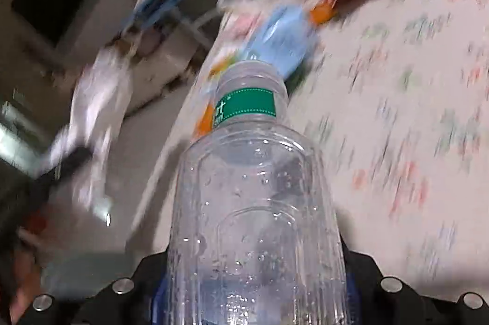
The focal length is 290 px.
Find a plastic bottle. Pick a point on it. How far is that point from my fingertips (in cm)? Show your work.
Where the fingertips would meet: at (259, 239), depth ≈ 12.9 cm
Plastic bottle: at (256, 258), depth ≈ 7.8 cm
Ahead = object depth - fingertip depth = 7.8 - 12.9 = -5.1 cm
Right of the fingertips ≈ -0.1 cm
Down from the fingertips ≈ -0.9 cm
Total distance = √(ahead² + right² + down²) = √((-5.1)² + (-0.1)² + (-0.9)²) = 5.2 cm
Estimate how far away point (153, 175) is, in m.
0.36
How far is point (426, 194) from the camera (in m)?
0.14
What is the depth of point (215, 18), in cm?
168.4
